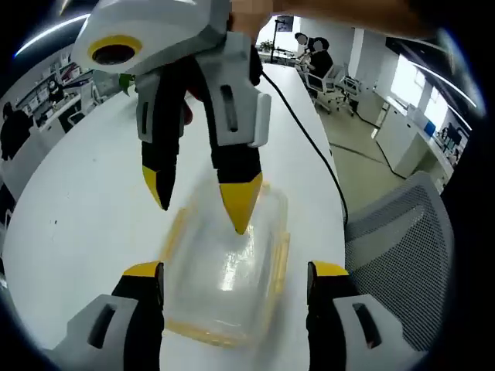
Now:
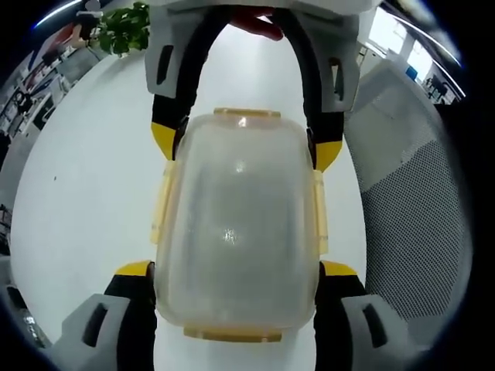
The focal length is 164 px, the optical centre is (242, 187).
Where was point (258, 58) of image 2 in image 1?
[277, 142]
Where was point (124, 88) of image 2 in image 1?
[132, 145]
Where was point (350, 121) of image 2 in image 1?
[360, 244]
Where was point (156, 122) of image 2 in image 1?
moved
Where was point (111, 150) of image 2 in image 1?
[108, 231]
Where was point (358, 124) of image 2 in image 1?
[367, 251]
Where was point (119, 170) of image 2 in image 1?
[113, 260]
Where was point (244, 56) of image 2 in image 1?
hidden
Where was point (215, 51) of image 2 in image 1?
hidden
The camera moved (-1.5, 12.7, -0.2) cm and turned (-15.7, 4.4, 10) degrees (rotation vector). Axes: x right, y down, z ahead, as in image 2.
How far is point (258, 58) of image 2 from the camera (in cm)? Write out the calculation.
In image 1: (277, 142)
Lens distortion: too large to triangulate
Depth ≈ 33.3 cm
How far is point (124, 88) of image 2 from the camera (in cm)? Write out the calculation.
In image 1: (132, 145)
Lens distortion: too large to triangulate
Depth ≈ 30.1 cm
